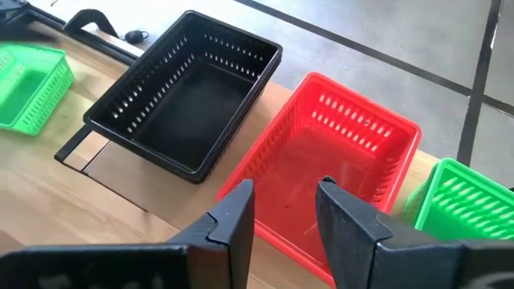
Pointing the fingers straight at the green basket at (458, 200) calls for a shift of 17.4 cm to the right and 7.8 cm down.
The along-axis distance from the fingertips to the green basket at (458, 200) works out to 11.4 cm.
